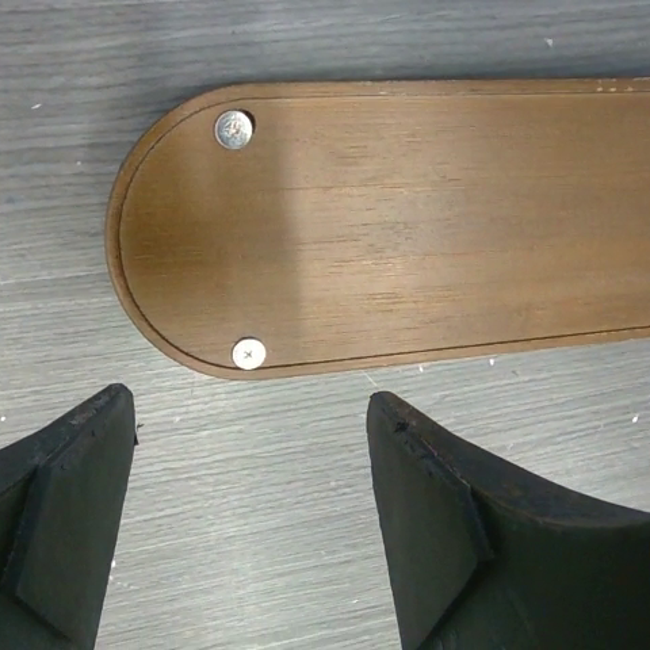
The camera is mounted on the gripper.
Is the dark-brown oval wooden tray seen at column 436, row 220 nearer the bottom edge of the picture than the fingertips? No
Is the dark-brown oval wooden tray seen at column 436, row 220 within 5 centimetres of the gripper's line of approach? No
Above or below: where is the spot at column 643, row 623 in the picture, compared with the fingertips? Below
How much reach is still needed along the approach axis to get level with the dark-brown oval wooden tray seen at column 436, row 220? 8.0 centimetres
